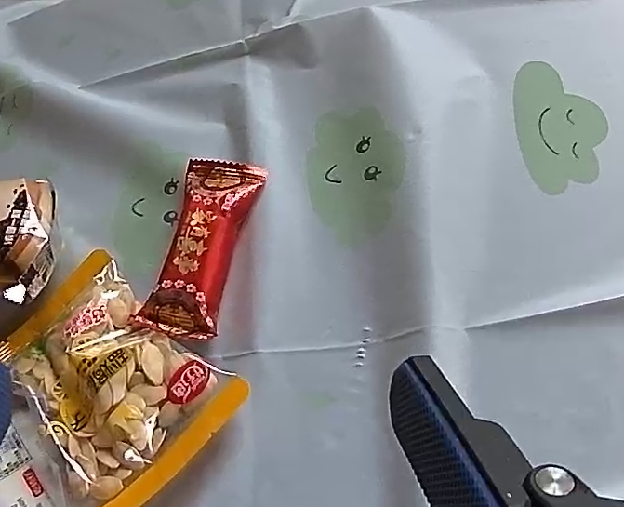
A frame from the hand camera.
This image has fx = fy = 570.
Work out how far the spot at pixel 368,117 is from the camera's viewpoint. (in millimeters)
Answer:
251 millimeters.
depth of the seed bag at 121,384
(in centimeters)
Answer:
19.6 centimeters.
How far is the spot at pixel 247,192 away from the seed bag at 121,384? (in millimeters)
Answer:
96 millimeters.
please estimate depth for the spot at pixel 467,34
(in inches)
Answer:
10.3 inches.
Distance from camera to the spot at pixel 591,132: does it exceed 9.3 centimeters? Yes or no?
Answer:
Yes.
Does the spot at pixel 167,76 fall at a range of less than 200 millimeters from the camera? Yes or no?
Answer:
No.
